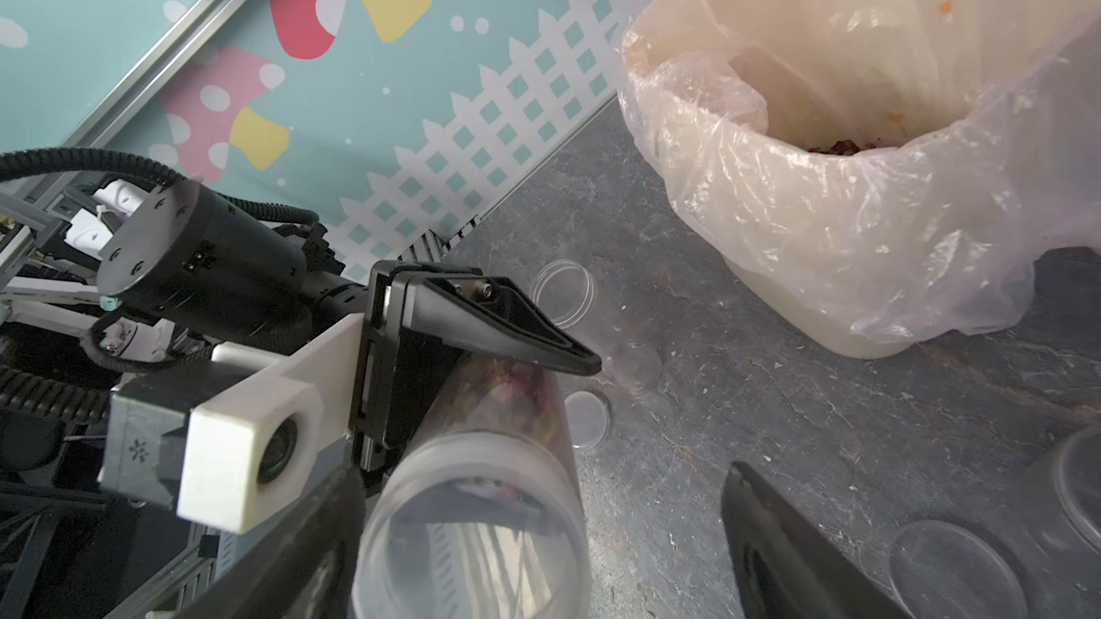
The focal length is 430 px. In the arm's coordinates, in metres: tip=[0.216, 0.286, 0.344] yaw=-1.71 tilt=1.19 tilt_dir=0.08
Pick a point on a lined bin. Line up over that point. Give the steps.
Lined bin: pixel (870, 216)
Going straight down, the gripper lands at: (552, 501)
Offset right in the image ≈ 0.103 m
Offset up in the image ≈ 0.096 m
Image right, in the arm's axes = (cos(yaw), sin(yaw)) = (cos(-1.71), sin(-1.71)) = (-0.139, -0.990)
Image up, in the arm's axes = (-sin(yaw), cos(yaw)) = (0.990, -0.139)
Move = offset right × image right + offset up × image up = 0.103 × (-0.139, -0.990) + 0.096 × (0.990, -0.139) = (0.081, -0.115) m
Target = tip + move = (0.216, 0.286) + (0.081, -0.115) = (0.297, 0.171) m
Distance to move = √(0.081² + (-0.115)²) = 0.141 m
Lined up to begin with (within 0.02 m)? 0.141 ≥ 0.02, so no
